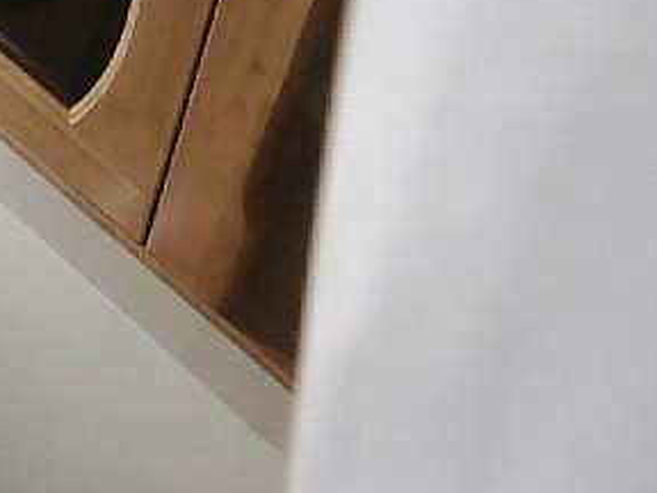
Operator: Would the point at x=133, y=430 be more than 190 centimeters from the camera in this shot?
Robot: Nope.
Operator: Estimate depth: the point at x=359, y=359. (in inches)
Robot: 2.8 inches.
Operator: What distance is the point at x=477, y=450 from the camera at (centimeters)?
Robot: 6.5 centimeters.
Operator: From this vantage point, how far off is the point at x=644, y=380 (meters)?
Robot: 0.058 meters.
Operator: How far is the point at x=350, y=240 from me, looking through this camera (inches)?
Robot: 2.8 inches.
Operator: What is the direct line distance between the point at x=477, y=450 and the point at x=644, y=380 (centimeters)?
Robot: 1.1 centimeters.
